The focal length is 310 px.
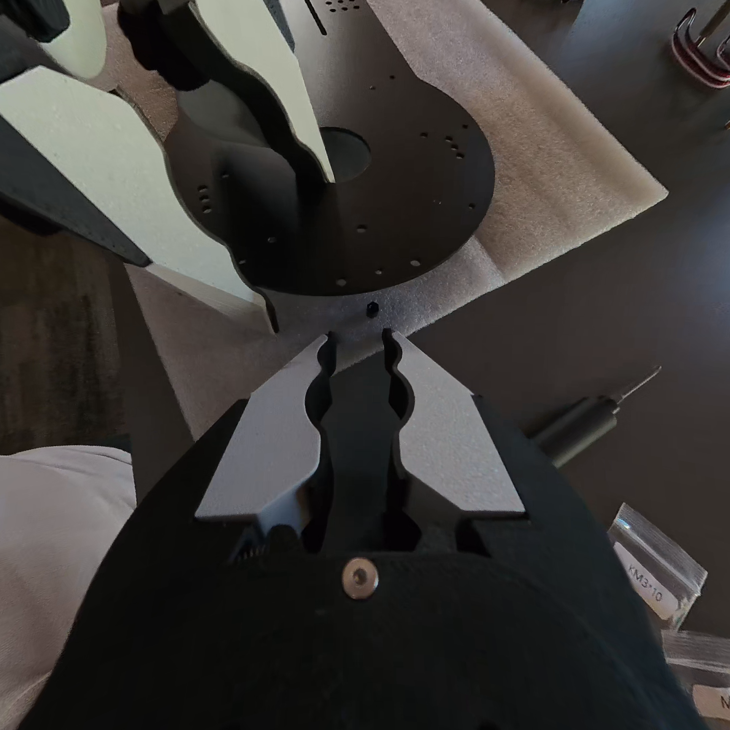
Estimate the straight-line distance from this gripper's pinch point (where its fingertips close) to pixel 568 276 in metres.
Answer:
0.115

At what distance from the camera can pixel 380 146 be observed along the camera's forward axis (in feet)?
0.498

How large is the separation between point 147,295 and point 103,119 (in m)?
0.102

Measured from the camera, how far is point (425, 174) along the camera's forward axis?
0.146 meters

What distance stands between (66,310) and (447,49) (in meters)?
1.707

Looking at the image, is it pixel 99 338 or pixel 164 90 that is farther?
pixel 99 338

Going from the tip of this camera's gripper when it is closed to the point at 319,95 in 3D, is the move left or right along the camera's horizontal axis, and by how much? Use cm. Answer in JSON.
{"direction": "left", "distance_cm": 2.3}

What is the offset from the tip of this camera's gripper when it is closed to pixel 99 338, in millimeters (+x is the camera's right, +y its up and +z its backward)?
(-1086, 97, -1103)

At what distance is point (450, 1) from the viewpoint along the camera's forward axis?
21.4 cm

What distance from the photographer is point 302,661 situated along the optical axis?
42 millimetres

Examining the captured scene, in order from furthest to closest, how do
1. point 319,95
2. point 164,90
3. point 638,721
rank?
point 164,90, point 319,95, point 638,721

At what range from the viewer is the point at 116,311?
0.160 meters

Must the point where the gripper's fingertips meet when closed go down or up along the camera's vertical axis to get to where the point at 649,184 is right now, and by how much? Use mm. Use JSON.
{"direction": "up", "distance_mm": 91}

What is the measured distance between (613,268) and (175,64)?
8.44 inches

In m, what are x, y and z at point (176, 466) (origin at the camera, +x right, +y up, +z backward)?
(-0.046, -0.024, -0.074)

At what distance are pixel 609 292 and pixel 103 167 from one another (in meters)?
0.211

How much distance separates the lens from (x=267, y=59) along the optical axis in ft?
0.338

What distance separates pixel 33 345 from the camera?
1.250 meters

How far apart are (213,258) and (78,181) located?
0.037 meters

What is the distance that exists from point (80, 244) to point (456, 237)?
1.858 metres

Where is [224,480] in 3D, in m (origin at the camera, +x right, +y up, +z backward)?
(-0.032, -0.027, -0.071)

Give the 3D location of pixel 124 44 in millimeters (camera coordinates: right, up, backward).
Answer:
(-154, 206, -197)

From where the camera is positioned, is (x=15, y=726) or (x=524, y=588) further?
(x=15, y=726)

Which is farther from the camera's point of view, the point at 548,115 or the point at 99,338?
the point at 99,338

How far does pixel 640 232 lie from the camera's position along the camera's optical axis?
0.556ft

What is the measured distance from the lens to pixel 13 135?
0.064 m

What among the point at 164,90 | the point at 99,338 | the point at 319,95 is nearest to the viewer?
the point at 319,95
